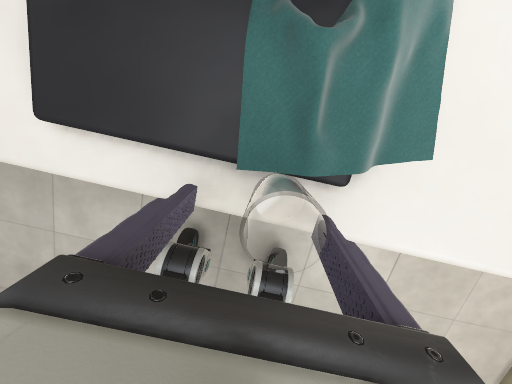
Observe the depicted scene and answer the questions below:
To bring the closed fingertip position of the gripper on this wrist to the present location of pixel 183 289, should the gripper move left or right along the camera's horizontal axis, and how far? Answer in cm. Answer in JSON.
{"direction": "left", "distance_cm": 2.2}

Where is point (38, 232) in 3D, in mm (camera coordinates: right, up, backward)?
(-1038, -193, -1115)

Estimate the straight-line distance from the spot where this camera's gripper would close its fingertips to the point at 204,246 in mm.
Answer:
958

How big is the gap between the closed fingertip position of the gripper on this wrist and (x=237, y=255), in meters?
0.950

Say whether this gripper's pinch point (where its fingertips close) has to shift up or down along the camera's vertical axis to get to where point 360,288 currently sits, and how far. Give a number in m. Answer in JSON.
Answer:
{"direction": "down", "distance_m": 0.030}

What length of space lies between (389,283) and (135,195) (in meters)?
1.255

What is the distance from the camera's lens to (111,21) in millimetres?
186

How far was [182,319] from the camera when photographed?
0.061 m

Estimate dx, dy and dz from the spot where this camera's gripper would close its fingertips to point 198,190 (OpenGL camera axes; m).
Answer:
(-0.061, 0.019, -0.039)

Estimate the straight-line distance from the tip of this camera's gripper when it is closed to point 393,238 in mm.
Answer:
160

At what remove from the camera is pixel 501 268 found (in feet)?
0.852

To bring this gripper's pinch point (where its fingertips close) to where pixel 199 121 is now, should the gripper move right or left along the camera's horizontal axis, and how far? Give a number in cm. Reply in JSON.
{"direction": "left", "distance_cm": 5.0}

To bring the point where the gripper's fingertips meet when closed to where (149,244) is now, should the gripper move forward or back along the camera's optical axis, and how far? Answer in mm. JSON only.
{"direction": "back", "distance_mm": 88}

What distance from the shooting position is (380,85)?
0.189 metres

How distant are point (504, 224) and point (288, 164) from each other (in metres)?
0.240

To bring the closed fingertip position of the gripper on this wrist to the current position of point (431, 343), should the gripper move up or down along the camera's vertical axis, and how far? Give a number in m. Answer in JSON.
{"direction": "down", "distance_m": 0.030}

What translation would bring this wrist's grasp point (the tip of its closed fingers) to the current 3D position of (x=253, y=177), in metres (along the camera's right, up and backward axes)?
(-0.002, 0.033, -0.033)

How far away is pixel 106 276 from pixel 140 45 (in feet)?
0.640

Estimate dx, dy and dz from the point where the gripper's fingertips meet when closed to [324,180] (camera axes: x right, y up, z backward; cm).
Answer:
(6.4, 2.9, -1.0)

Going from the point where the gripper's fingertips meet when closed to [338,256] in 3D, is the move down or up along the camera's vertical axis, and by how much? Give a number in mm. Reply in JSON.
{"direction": "down", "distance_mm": 23}
